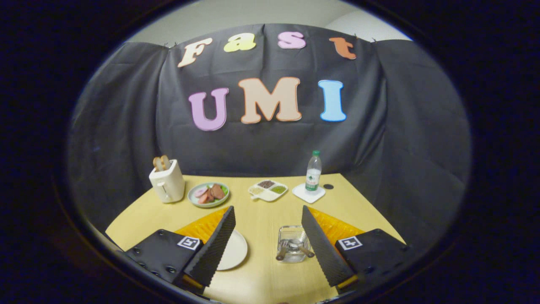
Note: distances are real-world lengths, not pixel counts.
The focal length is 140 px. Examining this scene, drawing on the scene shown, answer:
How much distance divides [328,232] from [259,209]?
1.580 feet

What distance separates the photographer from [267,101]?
71.3 centimetres

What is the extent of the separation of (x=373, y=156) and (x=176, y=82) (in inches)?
58.36

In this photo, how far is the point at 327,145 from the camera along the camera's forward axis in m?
0.772

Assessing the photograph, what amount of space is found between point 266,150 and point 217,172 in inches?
15.00

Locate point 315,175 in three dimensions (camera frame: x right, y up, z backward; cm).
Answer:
(18.0, -8.5, -55.1)

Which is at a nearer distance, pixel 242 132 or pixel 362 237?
pixel 362 237

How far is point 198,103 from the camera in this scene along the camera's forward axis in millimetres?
719

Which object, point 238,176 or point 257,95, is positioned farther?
point 238,176

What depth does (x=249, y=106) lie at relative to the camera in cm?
72.6

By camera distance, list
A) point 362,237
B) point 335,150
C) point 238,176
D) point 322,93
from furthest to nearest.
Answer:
point 238,176 > point 335,150 > point 322,93 > point 362,237

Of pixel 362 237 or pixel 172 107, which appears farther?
pixel 172 107

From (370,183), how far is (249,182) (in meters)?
0.822

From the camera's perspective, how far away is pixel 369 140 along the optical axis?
693mm

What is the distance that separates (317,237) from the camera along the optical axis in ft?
0.284

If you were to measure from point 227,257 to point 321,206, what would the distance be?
1.378 feet

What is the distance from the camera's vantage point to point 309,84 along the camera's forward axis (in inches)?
26.03

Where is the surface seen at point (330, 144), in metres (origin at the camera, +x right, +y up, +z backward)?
(0.345, 0.087, -0.764)

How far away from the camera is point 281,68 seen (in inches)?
24.93

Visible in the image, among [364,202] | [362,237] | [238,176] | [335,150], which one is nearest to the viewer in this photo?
[362,237]

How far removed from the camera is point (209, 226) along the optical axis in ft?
0.297

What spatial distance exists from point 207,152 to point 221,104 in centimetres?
36.3

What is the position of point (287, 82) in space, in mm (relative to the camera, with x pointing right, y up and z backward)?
(84, 483, -664)
